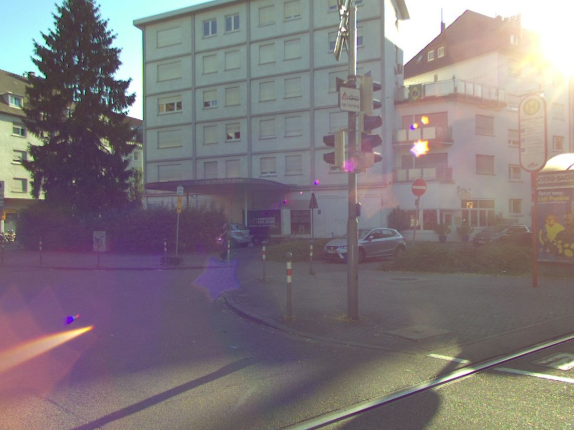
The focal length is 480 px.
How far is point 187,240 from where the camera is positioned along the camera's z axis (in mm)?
24242

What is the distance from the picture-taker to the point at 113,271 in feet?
59.3

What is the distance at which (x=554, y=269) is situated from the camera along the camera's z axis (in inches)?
497

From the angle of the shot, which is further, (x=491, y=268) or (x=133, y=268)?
(x=133, y=268)

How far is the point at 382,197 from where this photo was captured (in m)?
34.2

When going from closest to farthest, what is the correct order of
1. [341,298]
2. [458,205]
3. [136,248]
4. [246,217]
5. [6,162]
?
[341,298] < [136,248] < [246,217] < [458,205] < [6,162]

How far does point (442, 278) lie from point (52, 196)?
64.0ft

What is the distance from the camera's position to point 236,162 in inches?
1520

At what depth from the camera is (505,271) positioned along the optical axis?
14333 millimetres

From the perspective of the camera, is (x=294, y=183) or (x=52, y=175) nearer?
(x=52, y=175)

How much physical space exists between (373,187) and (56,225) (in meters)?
21.0

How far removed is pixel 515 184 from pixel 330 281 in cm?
3278

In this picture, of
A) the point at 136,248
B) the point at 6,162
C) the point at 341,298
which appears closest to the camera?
the point at 341,298

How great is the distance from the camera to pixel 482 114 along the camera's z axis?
3850 cm

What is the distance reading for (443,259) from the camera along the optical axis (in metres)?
14.7

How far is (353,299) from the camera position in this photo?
30.8ft

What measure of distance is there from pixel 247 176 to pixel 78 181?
15542 mm

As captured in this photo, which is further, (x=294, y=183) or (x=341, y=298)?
(x=294, y=183)

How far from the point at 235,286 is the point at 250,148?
26848mm

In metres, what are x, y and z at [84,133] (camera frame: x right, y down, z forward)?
(-10.89, -4.25, 24.99)

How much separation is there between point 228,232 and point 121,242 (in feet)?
18.2

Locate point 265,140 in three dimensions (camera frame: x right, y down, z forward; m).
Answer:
(-1.79, -5.68, 37.77)

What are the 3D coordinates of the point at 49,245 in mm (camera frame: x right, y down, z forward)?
(-12591, 1580, 24515)
